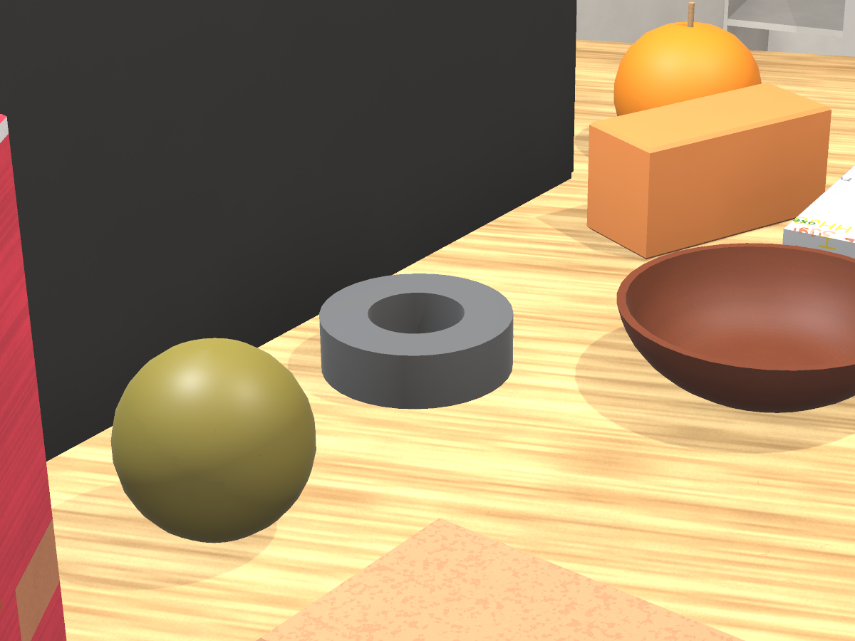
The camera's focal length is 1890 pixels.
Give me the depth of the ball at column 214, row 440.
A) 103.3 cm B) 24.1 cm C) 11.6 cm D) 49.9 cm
D)

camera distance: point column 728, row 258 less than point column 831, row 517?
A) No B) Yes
A)

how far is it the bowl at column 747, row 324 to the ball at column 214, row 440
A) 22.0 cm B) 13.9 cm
A)

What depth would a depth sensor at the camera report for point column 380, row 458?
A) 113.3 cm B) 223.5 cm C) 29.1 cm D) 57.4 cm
D)

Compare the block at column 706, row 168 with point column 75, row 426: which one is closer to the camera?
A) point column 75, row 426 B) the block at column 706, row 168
A)

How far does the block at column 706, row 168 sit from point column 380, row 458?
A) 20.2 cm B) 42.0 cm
A)

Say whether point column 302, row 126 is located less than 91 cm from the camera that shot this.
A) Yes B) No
A)

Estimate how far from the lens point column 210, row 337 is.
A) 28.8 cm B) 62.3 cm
B)

